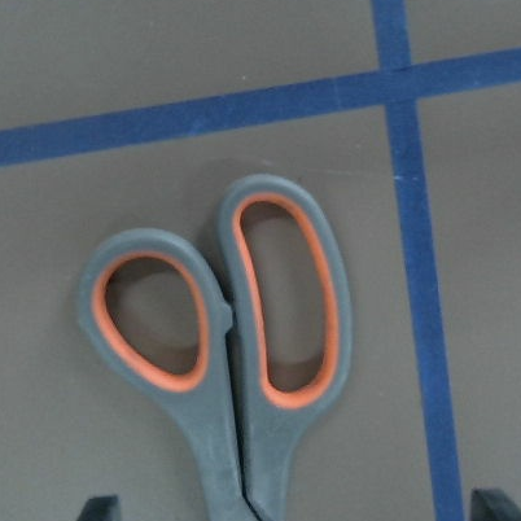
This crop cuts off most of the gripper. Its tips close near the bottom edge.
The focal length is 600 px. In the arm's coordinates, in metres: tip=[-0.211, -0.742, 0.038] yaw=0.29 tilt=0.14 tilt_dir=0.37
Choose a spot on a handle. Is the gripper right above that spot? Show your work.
Handle: at (277, 415)
Where the gripper would land: (276, 474)
Gap right in the image ≈ 0.000 m
Gap up in the image ≈ 0.019 m
Image right, in the arm's axes = (cos(yaw), sin(yaw)) = (cos(0.29), sin(0.29)) = (0.958, 0.286)
Image up, in the arm's axes = (-sin(yaw), cos(yaw)) = (-0.286, 0.958)
Move = gap right · image right + gap up · image up = 0.000 · (0.958, 0.286) + 0.019 · (-0.286, 0.958) = (-0.005, 0.018) m
New position = tip + move = (-0.211, -0.742) + (-0.005, 0.018) = (-0.216, -0.724) m
Distance to move = √((-0.005)² + 0.018²) = 0.019 m
Lined up (within 0.02 m)? 0.019 < 0.02, so yes
